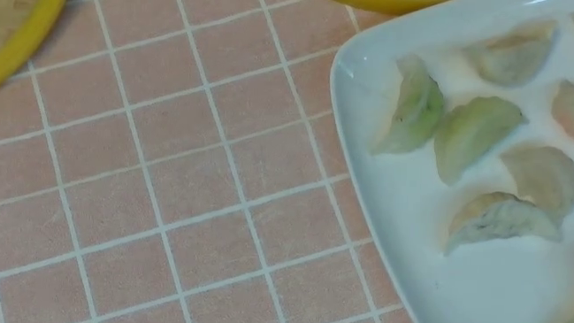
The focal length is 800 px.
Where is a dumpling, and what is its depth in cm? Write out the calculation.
Location: (475, 126)
Edge pixels: (436, 161), (507, 101)
Size in the image = sqrt((507 - 436)^2 + (161 - 101)^2) = 93 px
Physical size ≈ 4.8 cm
Depth = focal length * physical size / size in the image = 800 * 4.8 / 93 = 41.3 cm
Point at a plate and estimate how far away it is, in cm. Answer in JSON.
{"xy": [491, 295], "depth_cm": 41.0}
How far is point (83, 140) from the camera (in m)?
0.452
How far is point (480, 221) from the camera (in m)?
0.404
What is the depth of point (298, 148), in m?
0.445
